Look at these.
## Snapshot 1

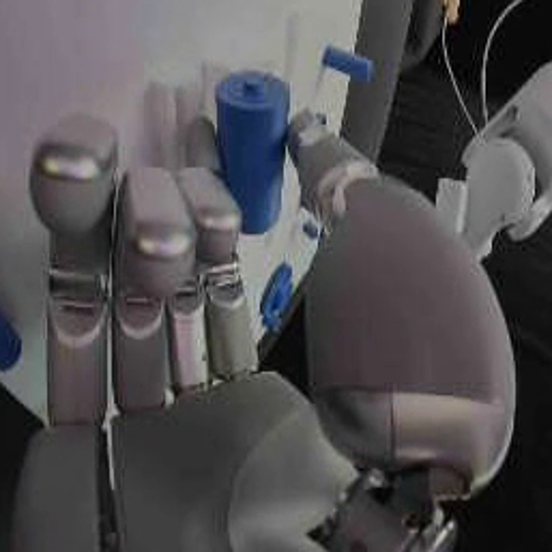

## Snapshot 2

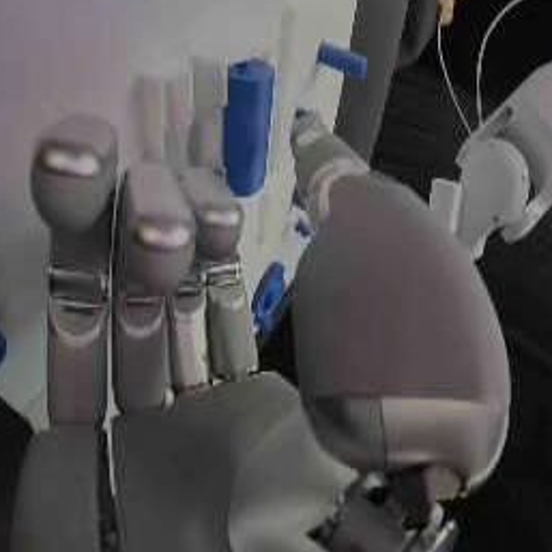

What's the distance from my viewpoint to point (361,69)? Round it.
The range from the camera to point (361,69) is 8 inches.
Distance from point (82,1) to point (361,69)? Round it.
Straight-line distance, point (361,69) to point (82,1): 8 inches.
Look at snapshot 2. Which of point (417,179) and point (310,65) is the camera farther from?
Depth comparison of point (417,179) and point (310,65): the farther is point (417,179).
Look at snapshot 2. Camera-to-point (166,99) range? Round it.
The photo places point (166,99) at a depth of 5 inches.
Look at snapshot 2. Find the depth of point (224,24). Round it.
By my estimate, point (224,24) is 5 inches from the camera.
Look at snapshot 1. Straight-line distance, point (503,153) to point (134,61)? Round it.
The real-world distance between point (503,153) and point (134,61) is approximately 13 inches.
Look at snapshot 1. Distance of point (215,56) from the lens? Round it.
By my estimate, point (215,56) is 5 inches from the camera.
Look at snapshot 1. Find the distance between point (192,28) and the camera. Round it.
Looking through the camera, point (192,28) is about 4 inches away.
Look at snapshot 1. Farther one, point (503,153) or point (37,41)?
Of the pair point (503,153) and point (37,41), the one farther out is point (503,153).
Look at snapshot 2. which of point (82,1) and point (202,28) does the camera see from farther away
Of point (82,1) and point (202,28), the one sitting further away is point (202,28).
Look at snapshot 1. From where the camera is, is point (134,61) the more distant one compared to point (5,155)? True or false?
True.
